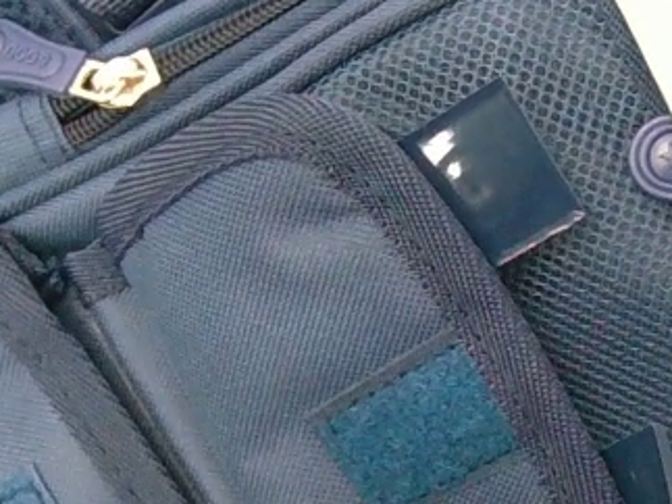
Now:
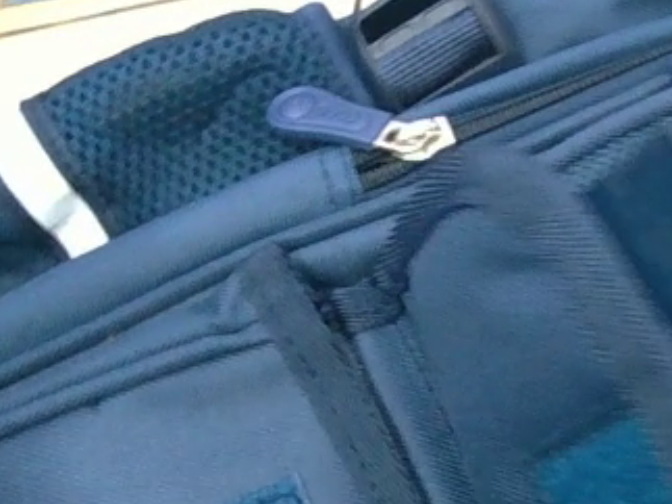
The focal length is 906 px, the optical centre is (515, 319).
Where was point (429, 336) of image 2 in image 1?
[152, 310]
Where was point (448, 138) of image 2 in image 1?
[152, 78]
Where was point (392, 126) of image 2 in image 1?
[88, 67]
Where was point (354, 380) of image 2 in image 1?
[85, 360]
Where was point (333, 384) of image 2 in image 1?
[63, 367]
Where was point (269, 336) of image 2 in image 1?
out of view
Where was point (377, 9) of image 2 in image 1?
out of view
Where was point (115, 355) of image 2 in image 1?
out of view
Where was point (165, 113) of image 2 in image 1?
out of view
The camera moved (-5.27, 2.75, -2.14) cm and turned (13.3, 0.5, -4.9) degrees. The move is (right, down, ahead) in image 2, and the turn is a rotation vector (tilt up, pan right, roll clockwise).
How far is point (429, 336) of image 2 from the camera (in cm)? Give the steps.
Match in image 1: (152, 310)
Lens distortion: small
Corrected for the turn = (152, 310) rotated by (-13.3, -0.5, 4.9) degrees = (128, 491)
Shift in x = 128 − 429 = -301 px
Pixels from centre = 128 − 515 = -387 px
Depth = (focal length × move right − pixels from centre × move ahead) ÷ shift = (906 × (-5.27) − (-387) × (-2.14)) ÷ (-301) = (-4774.62 − 828.18) ÷ (-301) = -5602.8 ÷ (-301) = 18.6 cm
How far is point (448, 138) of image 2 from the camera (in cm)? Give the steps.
Match in image 1: (152, 78)
Lens distortion: small
Corrected for the turn = (152, 78) rotated by (-13.3, -0.5, 4.9) degrees = (169, 264)
Shift in x = 169 − 448 = -279 px
Pixels from centre = 169 − 515 = -346 px
Depth = (focal length × move right − pixels from centre × move ahead) ÷ shift = (906 × (-5.27) − (-346) × (-2.14)) ÷ (-279) = (-4774.62 − 740.44) ÷ (-279) = -5515.06 ÷ (-279) = 19.8 cm
